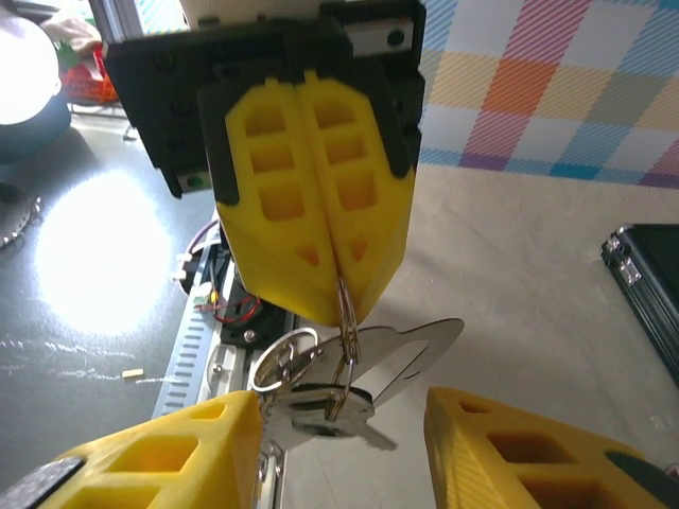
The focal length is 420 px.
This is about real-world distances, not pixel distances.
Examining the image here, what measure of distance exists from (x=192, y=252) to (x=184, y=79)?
443 mm

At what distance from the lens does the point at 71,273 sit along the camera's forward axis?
1.665 feet

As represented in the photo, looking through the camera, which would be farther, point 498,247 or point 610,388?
point 498,247

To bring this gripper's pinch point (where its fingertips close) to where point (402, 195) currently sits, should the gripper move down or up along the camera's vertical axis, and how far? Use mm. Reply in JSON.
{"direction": "up", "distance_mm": 50}

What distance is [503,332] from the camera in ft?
1.680

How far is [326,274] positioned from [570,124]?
75.7cm

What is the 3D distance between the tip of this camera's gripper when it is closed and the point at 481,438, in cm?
3.4

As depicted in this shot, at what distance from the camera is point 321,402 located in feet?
0.385

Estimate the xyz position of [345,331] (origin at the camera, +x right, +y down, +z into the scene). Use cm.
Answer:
(0.3, 1.8, 9.9)

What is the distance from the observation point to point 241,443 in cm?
8.0

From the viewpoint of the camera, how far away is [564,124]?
0.698 meters

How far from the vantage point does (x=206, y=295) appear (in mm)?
503

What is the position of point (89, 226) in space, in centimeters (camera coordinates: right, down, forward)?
(-32.8, -4.0, 55.4)

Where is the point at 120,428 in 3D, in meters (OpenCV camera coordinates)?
(-0.210, 0.170, 0.405)

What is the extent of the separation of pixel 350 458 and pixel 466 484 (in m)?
0.379

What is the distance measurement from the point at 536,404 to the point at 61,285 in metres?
0.567

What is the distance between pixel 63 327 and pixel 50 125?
33.4 cm

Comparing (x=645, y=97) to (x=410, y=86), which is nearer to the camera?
(x=410, y=86)

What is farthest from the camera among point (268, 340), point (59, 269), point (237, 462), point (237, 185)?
point (59, 269)

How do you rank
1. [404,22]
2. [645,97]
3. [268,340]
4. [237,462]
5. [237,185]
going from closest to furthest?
[237,462], [237,185], [404,22], [268,340], [645,97]

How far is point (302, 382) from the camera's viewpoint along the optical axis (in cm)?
11.3

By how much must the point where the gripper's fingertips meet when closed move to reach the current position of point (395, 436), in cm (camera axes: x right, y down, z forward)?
(6.0, 14.9, 33.2)

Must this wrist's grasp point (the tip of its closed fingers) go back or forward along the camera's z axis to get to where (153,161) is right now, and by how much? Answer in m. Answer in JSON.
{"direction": "forward", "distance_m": 0.051}

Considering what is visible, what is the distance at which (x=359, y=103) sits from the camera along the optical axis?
11.1 cm

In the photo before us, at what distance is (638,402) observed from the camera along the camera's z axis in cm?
47.0

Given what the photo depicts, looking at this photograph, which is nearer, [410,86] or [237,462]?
[237,462]

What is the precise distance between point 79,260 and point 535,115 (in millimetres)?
715
